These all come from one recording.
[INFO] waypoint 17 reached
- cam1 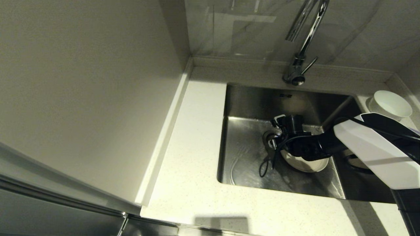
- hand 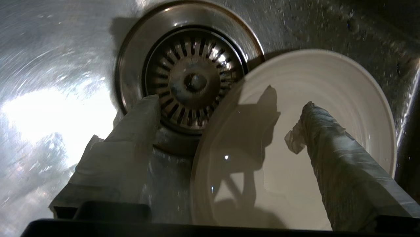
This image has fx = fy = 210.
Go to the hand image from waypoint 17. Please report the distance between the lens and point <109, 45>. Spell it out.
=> eighteen centimetres
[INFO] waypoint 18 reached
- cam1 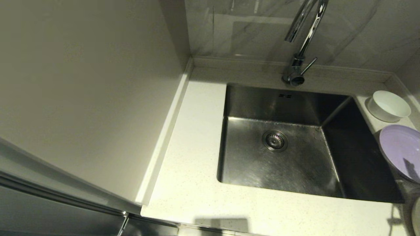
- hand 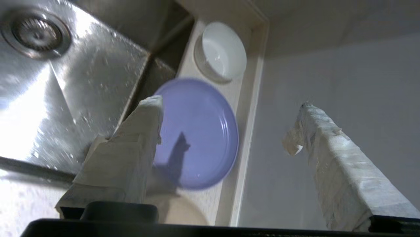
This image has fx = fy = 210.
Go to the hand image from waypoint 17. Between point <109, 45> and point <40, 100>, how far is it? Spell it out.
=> seven centimetres
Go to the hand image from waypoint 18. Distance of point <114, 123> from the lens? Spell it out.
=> fifty-two centimetres
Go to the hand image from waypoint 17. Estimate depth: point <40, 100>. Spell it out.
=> seventeen centimetres
